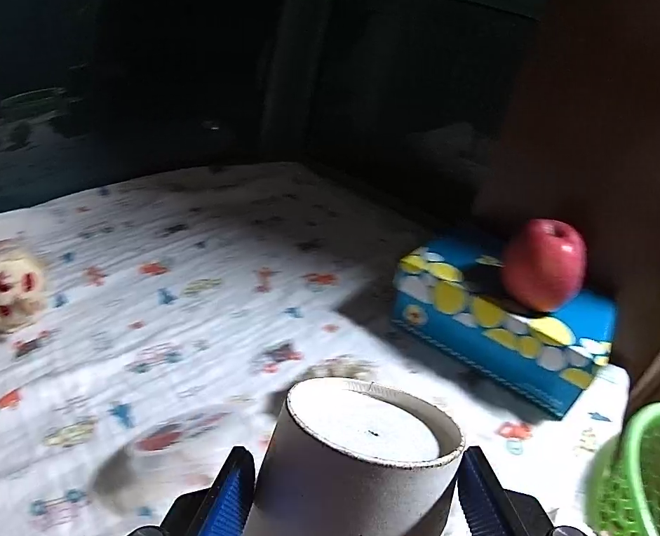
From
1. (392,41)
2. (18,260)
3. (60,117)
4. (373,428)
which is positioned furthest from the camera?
(392,41)

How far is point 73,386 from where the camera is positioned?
0.33 m

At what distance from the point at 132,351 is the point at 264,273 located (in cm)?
19.6

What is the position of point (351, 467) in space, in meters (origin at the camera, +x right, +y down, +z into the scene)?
(0.005, 0.045, 0.092)

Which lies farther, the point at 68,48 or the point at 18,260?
the point at 68,48

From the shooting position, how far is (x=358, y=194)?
792 mm

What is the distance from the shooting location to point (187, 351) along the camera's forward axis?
393 millimetres

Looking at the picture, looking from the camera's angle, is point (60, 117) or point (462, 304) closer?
point (462, 304)

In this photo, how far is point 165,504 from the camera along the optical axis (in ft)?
0.85

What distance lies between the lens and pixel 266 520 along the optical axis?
3.92 inches

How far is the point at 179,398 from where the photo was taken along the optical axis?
34.4 cm

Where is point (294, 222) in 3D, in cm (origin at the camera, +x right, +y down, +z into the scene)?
(-5.3, -7.0, 65.5)

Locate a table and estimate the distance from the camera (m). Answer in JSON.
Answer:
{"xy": [214, 262], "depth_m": 0.530}

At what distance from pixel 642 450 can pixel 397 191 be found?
58.3 cm

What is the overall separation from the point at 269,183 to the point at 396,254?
0.27m

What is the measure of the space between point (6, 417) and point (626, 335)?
677 mm

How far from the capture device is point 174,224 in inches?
23.59

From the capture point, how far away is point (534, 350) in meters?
0.37
